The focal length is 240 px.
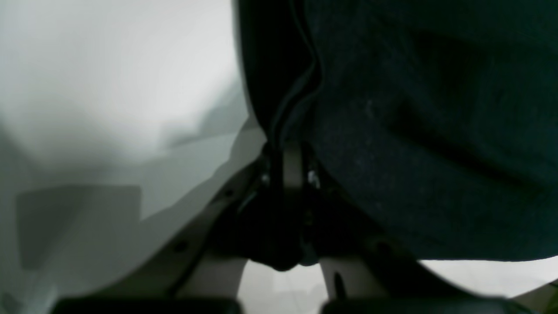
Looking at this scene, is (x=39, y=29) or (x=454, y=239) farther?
(x=454, y=239)

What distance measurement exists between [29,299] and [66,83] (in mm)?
108

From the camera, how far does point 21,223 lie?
11.0 centimetres

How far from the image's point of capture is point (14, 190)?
0.108m

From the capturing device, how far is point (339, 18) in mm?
114

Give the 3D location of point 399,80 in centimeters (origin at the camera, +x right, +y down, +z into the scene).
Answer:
(6.2, -4.2, 12.6)

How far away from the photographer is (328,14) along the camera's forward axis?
0.369 feet

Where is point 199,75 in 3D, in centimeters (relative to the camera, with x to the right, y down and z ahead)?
(-4.2, -4.2, 11.9)

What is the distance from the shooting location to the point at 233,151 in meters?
0.125

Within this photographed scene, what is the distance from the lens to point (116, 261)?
120 mm

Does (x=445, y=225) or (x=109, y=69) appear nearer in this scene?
(x=109, y=69)

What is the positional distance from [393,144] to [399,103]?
0.078 feet

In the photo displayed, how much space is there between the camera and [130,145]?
115 millimetres

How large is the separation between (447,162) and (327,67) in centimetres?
9.8

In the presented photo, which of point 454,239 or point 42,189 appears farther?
point 454,239

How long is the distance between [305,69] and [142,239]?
118 mm

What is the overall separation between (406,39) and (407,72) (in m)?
0.017

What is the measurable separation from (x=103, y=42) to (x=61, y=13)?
2.0 cm

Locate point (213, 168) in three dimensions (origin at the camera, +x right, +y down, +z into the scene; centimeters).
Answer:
(-3.7, 0.5, 12.3)

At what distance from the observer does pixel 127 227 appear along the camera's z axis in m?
0.119

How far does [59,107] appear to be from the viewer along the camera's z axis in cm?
10.8
